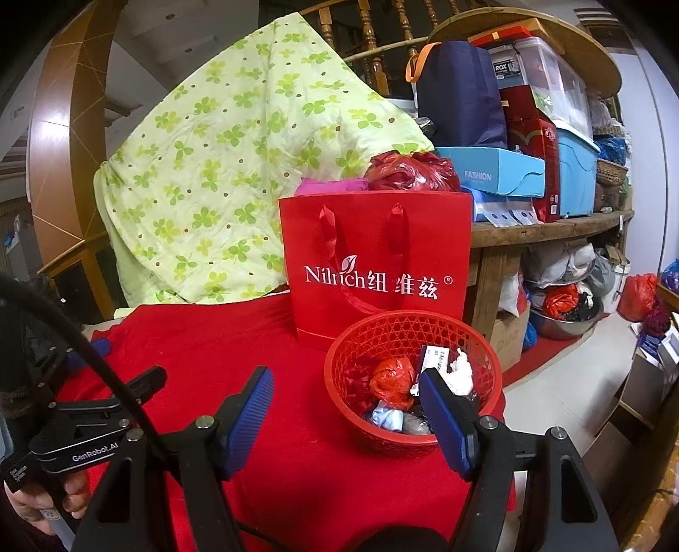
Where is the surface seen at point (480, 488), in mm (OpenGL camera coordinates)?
(37, -51, -49)

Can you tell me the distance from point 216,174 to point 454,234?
1.031 metres

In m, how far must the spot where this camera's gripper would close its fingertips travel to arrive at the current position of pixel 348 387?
0.259

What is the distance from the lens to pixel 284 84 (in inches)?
28.83

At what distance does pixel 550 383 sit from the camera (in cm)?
80.6

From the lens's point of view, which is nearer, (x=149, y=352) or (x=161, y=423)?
(x=161, y=423)

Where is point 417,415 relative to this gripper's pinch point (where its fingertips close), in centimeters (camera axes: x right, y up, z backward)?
(8.7, -10.1, -15.2)

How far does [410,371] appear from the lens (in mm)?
337

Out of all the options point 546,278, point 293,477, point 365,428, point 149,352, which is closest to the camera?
point 365,428

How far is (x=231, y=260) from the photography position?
1.008 metres

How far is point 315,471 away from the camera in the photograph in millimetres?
320

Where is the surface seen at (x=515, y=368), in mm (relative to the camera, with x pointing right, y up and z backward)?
(737, -295, -914)

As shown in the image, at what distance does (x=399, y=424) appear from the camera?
10.37 inches

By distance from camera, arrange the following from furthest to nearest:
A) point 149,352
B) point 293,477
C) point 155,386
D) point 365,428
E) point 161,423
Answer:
point 149,352 > point 161,423 > point 293,477 > point 365,428 > point 155,386

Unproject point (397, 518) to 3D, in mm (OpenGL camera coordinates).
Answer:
(70, -289, -248)

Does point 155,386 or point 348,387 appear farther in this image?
point 348,387

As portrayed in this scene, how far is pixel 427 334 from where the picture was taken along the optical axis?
1.393 ft

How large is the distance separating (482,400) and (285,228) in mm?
448

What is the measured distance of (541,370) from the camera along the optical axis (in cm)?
87.6

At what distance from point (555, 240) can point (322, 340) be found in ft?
3.311

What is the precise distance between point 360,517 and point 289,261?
471mm

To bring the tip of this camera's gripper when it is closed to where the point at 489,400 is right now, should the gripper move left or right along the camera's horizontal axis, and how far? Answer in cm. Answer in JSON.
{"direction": "right", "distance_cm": 17.0}

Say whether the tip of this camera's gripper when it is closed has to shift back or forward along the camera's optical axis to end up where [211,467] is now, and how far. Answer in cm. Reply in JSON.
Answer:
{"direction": "back", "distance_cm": 7.2}

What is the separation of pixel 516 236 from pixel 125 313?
1.371m

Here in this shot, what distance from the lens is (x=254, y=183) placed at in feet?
3.275

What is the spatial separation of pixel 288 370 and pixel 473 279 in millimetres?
479

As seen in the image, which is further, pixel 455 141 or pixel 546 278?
pixel 546 278
